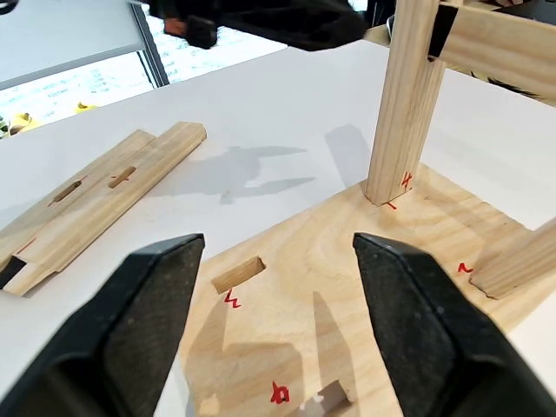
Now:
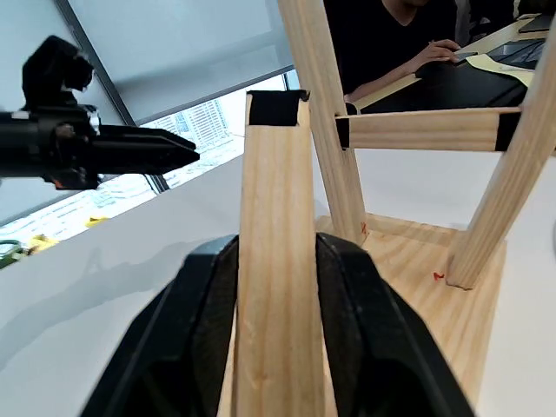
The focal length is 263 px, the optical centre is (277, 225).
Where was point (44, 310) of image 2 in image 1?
[18, 210]
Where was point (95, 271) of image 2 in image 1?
[79, 174]
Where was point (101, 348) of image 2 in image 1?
[82, 272]
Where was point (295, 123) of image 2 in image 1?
moved
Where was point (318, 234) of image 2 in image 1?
on the gripper
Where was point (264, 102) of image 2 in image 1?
moved
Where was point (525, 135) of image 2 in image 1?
out of view
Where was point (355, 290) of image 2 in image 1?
on the gripper
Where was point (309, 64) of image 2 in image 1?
out of view
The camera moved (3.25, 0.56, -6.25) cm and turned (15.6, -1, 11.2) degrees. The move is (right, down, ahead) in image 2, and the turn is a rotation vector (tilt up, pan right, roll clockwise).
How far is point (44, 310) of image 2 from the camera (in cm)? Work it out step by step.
In image 1: (18, 210)
Lens distortion: small
Corrected for the turn = (18, 210) rotated by (-15.6, 1, -11.2) degrees = (24, 334)
Disparity in y = 334 - 310 = 24 px
Pixels from centre = 334 - 225 = 109 px
Depth = (focal length * move down - pixels from centre * move ahead) / disparity = (263 * 0.56 - 109 * (-6.25)) / 24 = (147.28 - (-681.25)) / 24 = 828.53 / 24 = 34.5 cm
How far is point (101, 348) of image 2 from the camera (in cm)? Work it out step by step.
In image 1: (82, 272)
Lens distortion: small
Corrected for the turn = (82, 272) rotated by (-15.6, 1, -11.2) degrees = (89, 392)
Disparity in y = 392 - 348 = 44 px
Pixels from centre = 392 - 225 = 167 px
Depth = (focal length * move down - pixels from centre * move ahead) / disparity = (263 * 0.56 - 167 * (-6.25)) / 44 = (147.28 - (-1043.75)) / 44 = 1191.03 / 44 = 27.1 cm
